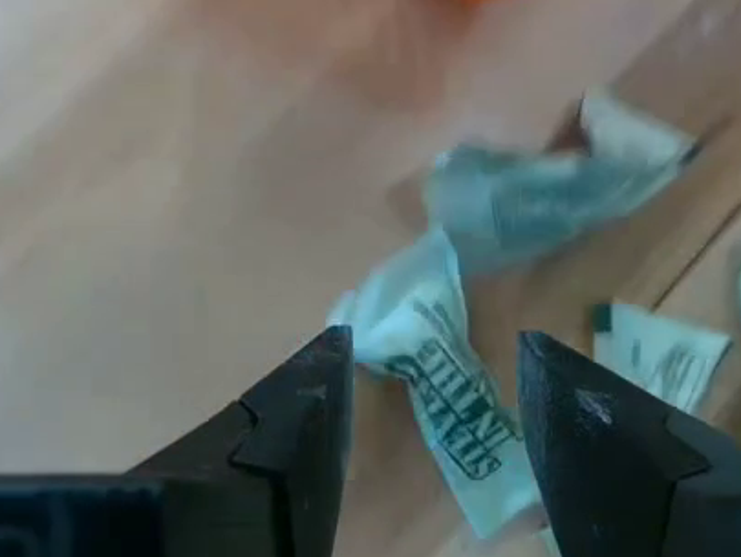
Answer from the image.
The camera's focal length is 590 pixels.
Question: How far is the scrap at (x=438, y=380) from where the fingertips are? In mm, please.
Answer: Approximately 4mm

